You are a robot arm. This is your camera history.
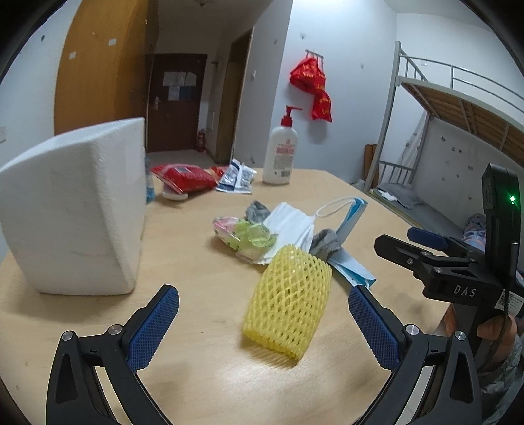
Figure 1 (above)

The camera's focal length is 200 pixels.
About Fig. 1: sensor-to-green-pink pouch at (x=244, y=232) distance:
24.7 cm
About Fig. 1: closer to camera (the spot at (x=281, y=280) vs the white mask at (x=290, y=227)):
the spot at (x=281, y=280)
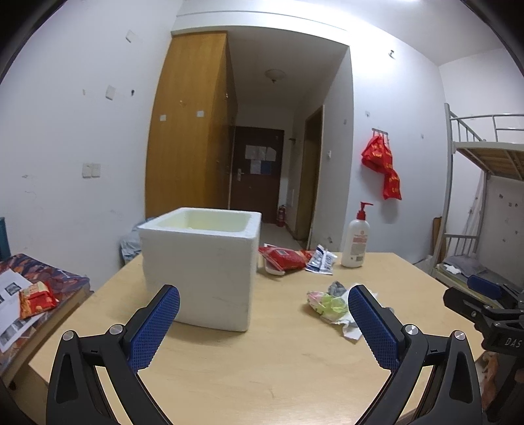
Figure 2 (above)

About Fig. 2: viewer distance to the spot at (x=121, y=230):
126.0 cm
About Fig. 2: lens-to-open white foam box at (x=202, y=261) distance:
25.7 cm
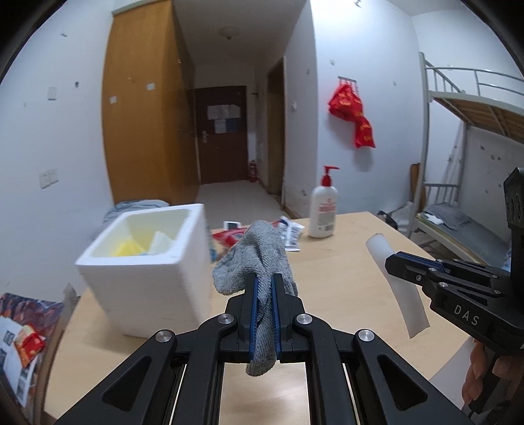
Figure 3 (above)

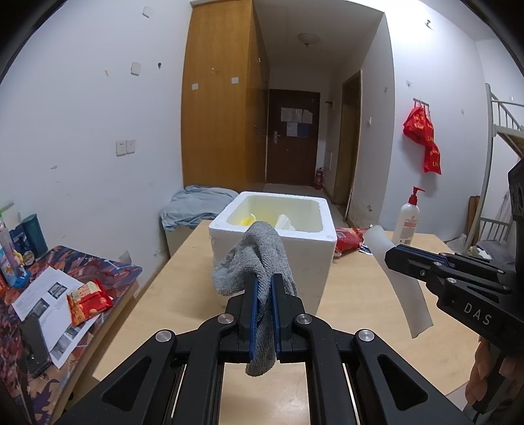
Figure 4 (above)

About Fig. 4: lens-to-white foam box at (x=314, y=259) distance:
25.7 cm
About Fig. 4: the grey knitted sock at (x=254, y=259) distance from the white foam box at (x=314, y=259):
14.4 cm
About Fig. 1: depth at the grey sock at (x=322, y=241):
26.1 cm
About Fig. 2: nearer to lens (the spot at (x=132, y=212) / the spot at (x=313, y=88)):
the spot at (x=132, y=212)
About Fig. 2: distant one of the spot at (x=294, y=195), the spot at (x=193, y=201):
the spot at (x=294, y=195)
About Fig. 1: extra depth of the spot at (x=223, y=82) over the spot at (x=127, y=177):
228.2 cm
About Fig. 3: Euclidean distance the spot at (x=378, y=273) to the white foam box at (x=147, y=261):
44.8 cm
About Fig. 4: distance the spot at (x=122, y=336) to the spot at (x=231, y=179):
160.9 cm
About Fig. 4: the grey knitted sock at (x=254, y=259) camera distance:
13.4 cm
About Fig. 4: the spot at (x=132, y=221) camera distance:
108.2 cm
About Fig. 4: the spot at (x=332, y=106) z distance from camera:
306.9 cm
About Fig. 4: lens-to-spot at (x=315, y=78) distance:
317.4 cm
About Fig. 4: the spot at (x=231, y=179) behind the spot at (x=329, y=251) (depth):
148.3 cm
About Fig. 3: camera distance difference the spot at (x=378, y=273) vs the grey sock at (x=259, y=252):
25.9 cm
